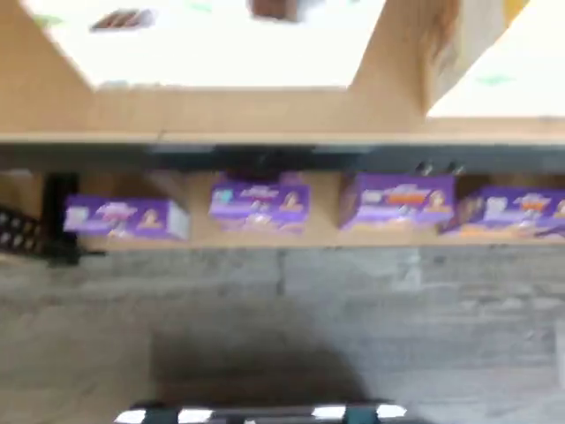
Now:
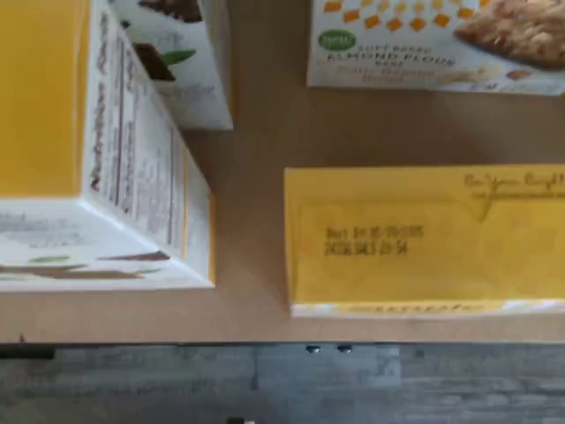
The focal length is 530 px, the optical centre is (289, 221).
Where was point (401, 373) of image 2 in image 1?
[421, 278]
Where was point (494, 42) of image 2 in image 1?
out of view
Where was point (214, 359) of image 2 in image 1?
[240, 265]
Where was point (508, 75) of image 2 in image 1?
out of view
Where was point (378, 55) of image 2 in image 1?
out of view
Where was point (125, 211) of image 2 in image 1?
out of view
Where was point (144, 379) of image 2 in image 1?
[172, 285]
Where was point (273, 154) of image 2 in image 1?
out of view
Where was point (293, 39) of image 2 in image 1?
out of view
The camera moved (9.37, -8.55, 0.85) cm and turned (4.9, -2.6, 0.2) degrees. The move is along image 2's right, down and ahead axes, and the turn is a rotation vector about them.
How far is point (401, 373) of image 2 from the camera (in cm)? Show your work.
Match in image 1: (421, 278)
Lens distortion: small
Corrected for the turn = (421, 278) rotated by (-4.9, 2.6, -0.2) degrees = (449, 325)
Disparity in x = 449 - 401 = 48 px
Pixels from centre = 449 - 289 = 160 px
Depth = (focal length * move right - pixels from centre * move ahead) / disparity = (530 * 9.37 - 160 * 0.85) / 48 = (4966.1 - 136) / 48 = 4830.1 / 48 = 100.6 cm
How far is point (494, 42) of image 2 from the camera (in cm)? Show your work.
Match in image 1: out of view, so can't triangulate
Depth by eye ≈ 27.3 cm
